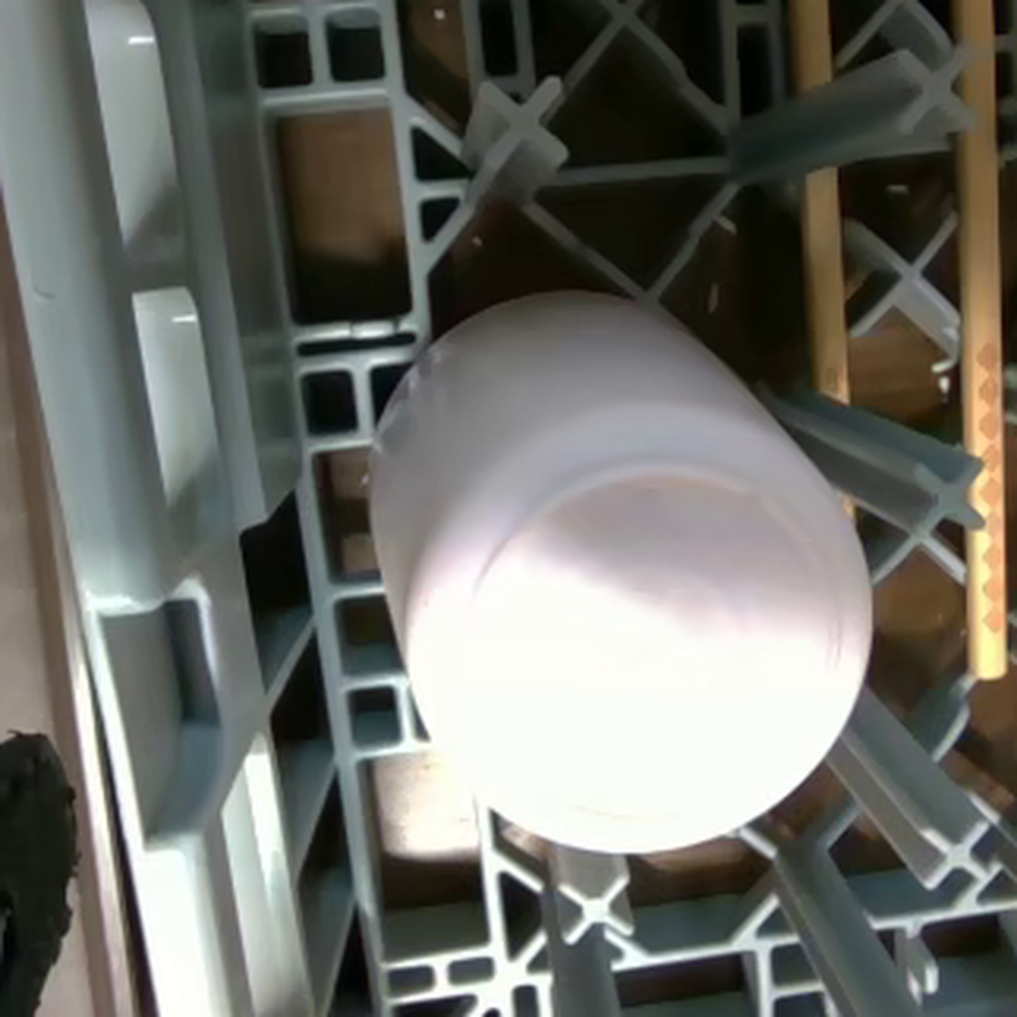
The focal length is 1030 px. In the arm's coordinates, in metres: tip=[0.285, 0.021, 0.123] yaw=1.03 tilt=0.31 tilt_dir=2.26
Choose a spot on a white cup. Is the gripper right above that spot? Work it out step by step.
White cup: pixel (618, 549)
Where the gripper would land: (528, 716)
Error right in the image ≈ 0.010 m
Error up in the image ≈ 0.020 m
Image right, in the arm's axes = (cos(yaw), sin(yaw)) = (cos(1.03), sin(1.03)) = (0.515, 0.857)
Image up, in the arm's axes = (-sin(yaw), cos(yaw)) = (-0.857, 0.515)
Move = error right * image right + error up * image up = 0.010 * (0.515, 0.857) + 0.020 * (-0.857, 0.515) = (-0.012, 0.019) m
New position = tip + move = (0.285, 0.021) + (-0.012, 0.019) = (0.273, 0.040) m
Distance to move = sqrt((-0.012)^2 + 0.019^2) = 0.022 m
Lined up (within 0.02 m)? 0.022 >= 0.02, so no
